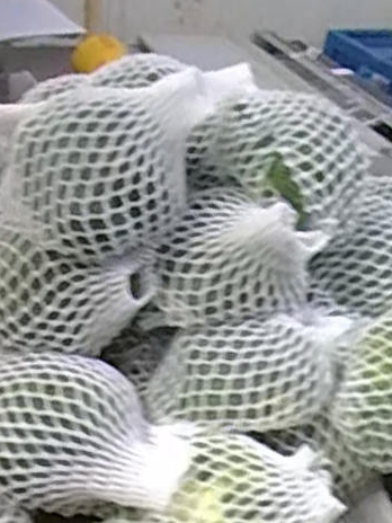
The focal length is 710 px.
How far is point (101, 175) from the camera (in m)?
0.466
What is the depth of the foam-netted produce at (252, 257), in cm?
54.0
